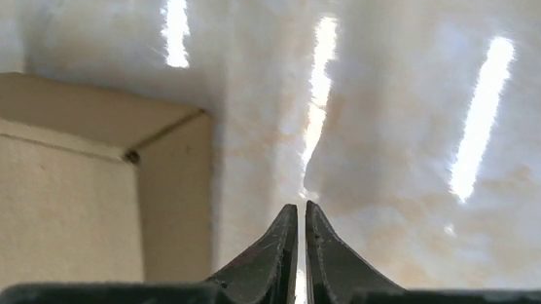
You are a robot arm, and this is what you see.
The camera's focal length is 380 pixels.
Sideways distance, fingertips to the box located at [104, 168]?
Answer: Left: 59 mm
